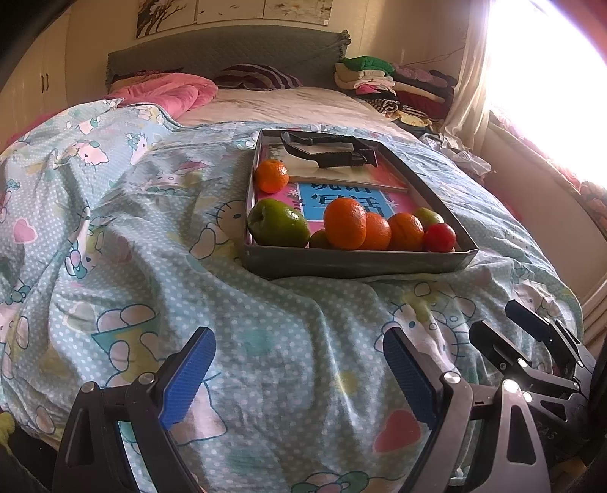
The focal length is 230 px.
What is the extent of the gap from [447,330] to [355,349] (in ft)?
0.304

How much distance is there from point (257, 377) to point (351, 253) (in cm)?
10.7

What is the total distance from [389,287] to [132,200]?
293 mm

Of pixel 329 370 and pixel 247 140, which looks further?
pixel 247 140

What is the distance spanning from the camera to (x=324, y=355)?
0.471ft

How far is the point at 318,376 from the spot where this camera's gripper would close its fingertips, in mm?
37

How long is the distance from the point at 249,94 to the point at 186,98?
0.504 meters

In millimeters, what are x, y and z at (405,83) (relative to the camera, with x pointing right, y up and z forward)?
(804, 1400, 1253)

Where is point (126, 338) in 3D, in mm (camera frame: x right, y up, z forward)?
(-128, -54, 129)

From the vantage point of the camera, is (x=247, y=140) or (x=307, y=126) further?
(x=307, y=126)

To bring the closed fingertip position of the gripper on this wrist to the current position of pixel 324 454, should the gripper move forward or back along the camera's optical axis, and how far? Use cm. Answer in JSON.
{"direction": "back", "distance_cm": 2.3}

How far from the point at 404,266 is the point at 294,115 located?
645 millimetres

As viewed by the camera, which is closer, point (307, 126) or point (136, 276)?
point (136, 276)

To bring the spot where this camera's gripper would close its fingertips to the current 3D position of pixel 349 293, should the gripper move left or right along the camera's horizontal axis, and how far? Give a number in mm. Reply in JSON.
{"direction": "right", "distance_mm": 38}

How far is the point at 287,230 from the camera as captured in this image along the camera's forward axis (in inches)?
6.40

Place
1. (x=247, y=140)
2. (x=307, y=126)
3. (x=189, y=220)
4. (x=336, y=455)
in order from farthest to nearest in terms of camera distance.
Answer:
(x=307, y=126)
(x=247, y=140)
(x=189, y=220)
(x=336, y=455)

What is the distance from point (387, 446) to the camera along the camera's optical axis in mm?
111

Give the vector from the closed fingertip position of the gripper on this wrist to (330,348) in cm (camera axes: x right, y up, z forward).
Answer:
(2.0, -2.1, 1.6)

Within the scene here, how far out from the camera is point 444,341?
16.1 cm

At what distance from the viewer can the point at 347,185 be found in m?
0.293

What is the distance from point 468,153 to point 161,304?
182.3 centimetres

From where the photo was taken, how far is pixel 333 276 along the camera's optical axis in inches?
7.29

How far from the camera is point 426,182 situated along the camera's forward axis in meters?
0.356

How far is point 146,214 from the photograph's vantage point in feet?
0.674

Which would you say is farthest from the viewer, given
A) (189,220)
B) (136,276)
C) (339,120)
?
(339,120)

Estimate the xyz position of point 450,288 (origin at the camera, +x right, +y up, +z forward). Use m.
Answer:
(0.157, -0.025, 0.208)

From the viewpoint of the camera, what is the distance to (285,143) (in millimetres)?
291
